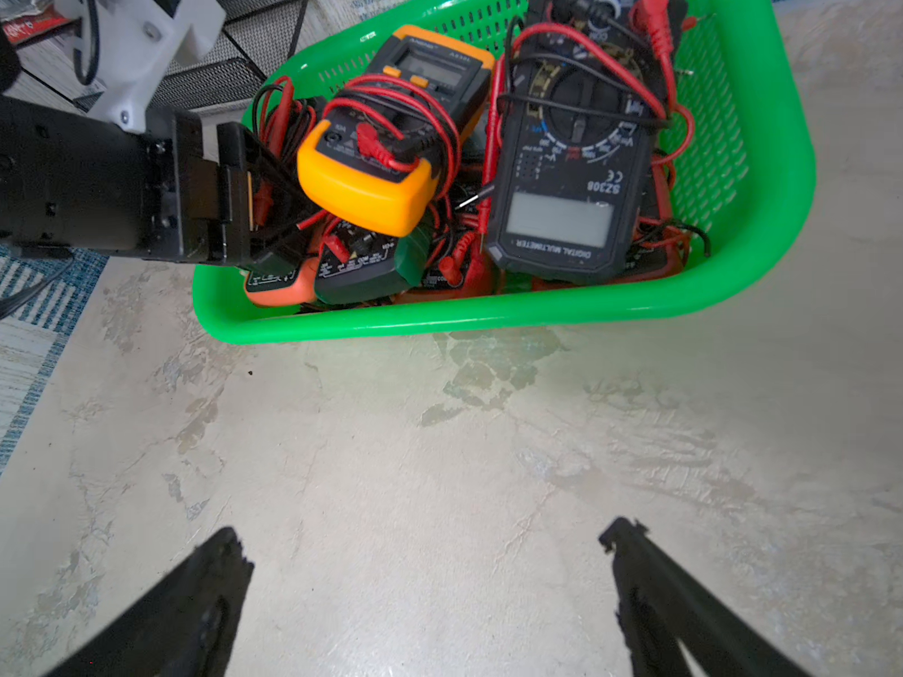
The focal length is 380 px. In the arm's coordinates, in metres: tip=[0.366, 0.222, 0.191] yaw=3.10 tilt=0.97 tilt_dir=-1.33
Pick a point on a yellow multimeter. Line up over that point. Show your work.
Yellow multimeter: at (365, 182)
Going straight down, the gripper lands at: (528, 542)
Offset right in the picture ≈ -0.038 m
Offset up in the picture ≈ 0.145 m
Picture right, in the arm's axes = (cos(yaw), sin(yaw)) = (cos(3.10), sin(3.10)) = (-0.999, 0.042)
Picture up, in the arm's axes = (-sin(yaw), cos(yaw)) = (-0.042, -0.999)
Move = offset right × picture right + offset up × picture up = -0.038 × (-0.999, 0.042) + 0.145 × (-0.042, -0.999) = (0.032, -0.146) m
New position = tip + move = (0.366, 0.222) + (0.032, -0.146) = (0.398, 0.076) m
Distance to move = √(0.032² + (-0.146)²) = 0.149 m
Lined up to begin with (within 0.02 m)? 0.149 ≥ 0.02, so no
